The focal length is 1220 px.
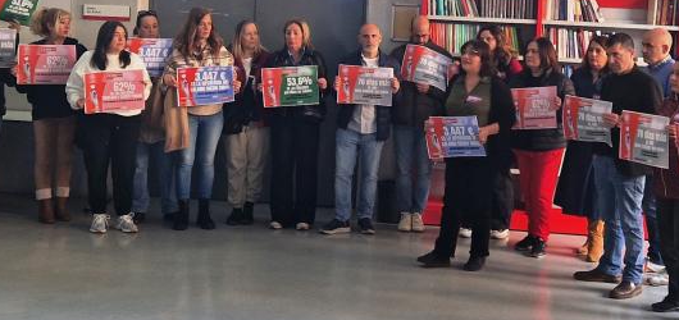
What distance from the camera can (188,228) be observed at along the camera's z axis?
858 cm

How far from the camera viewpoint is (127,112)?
26.5 feet

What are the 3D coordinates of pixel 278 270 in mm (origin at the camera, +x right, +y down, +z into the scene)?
(-360, 654, 7191)

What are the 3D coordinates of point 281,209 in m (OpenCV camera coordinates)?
(-0.42, 0.36, 8.80)

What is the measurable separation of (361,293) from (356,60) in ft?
7.96

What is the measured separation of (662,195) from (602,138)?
92cm

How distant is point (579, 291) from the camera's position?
23.4 feet

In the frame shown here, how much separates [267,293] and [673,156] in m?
2.22

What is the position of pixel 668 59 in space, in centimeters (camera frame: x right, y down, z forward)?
(222, -68, 831)

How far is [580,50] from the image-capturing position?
938 centimetres

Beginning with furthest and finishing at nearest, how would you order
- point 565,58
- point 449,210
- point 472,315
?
1. point 565,58
2. point 449,210
3. point 472,315

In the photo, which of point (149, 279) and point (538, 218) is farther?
point (538, 218)

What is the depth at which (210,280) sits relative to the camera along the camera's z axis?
6.78 m

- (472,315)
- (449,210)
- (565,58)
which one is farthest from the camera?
(565,58)

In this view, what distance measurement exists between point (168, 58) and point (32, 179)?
2.21 m

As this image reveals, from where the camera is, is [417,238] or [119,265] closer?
[119,265]

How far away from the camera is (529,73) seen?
8.05 m

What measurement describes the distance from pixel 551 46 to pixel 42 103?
11.3 feet

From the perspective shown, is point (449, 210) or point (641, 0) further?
point (641, 0)

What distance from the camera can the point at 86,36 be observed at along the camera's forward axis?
982 centimetres

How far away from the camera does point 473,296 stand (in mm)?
6779

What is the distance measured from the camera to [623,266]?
7.44 m

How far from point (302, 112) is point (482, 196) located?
1865 millimetres
